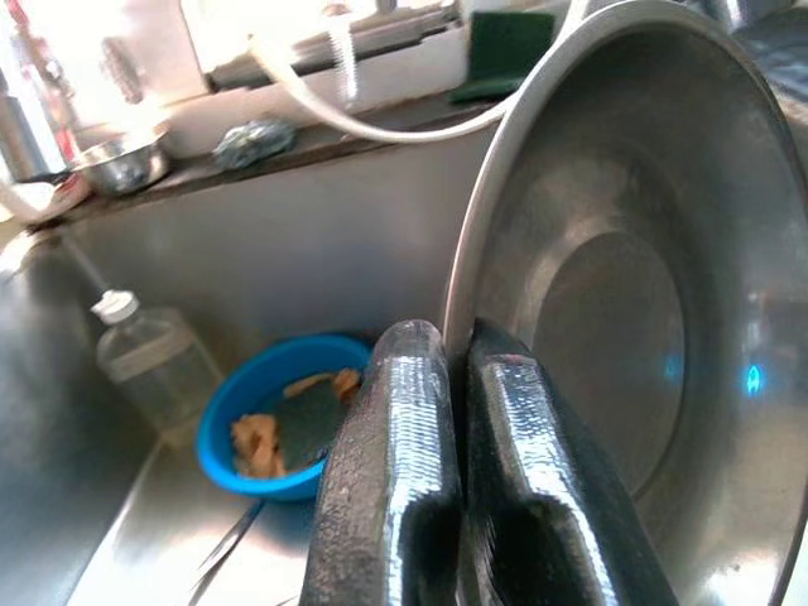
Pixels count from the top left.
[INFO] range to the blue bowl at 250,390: 46 centimeters.
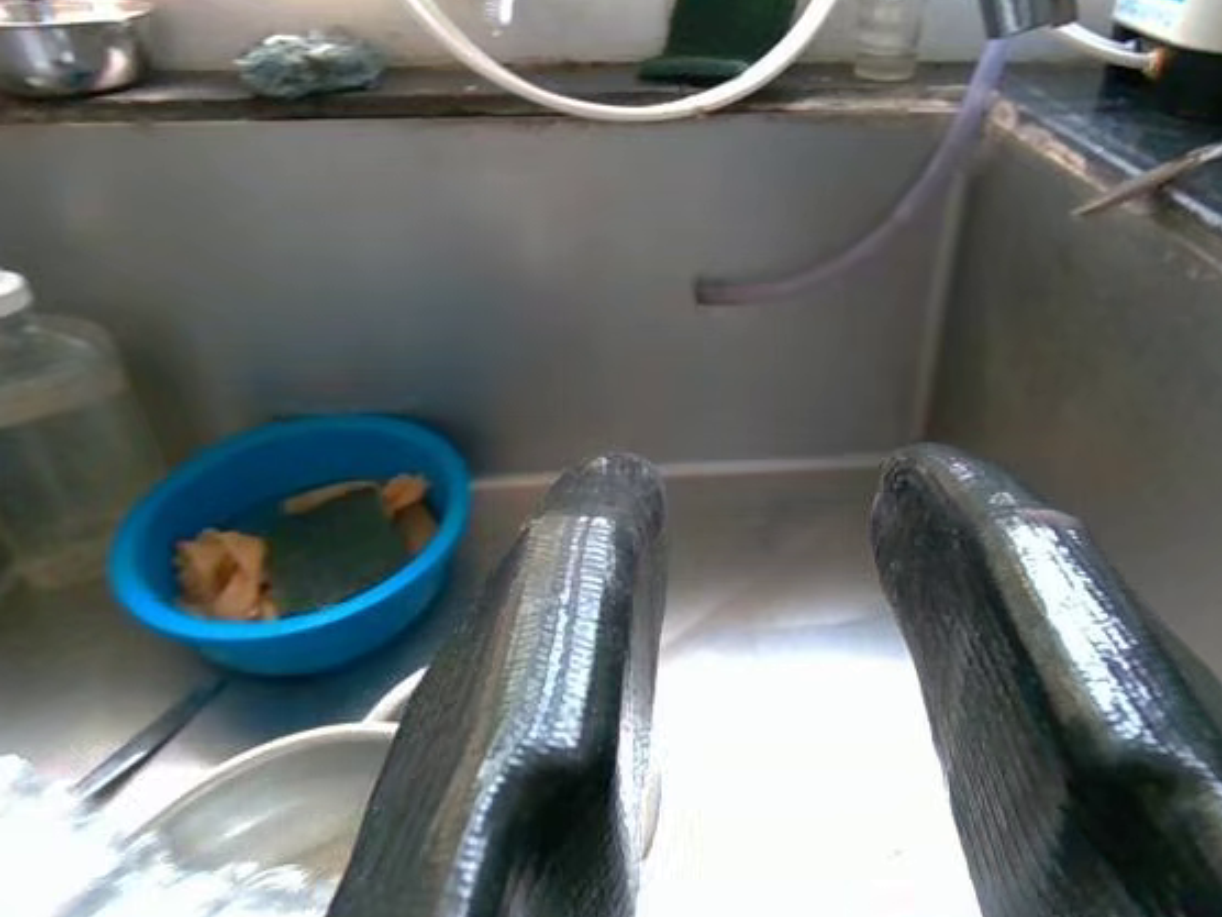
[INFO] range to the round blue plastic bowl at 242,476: 46 centimeters.
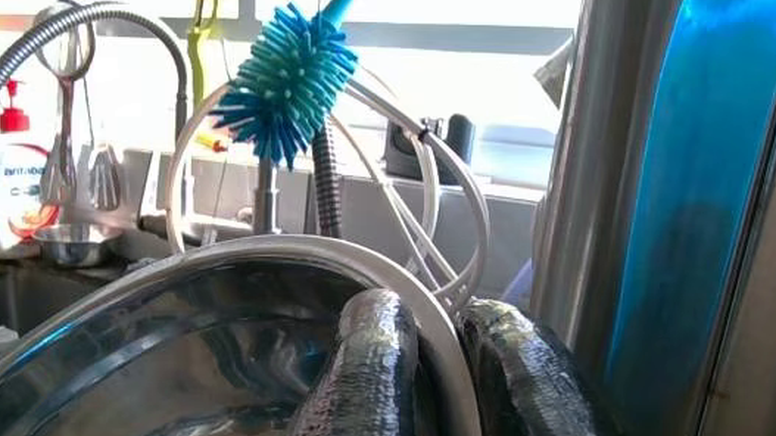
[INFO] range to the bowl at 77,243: 61 centimeters.
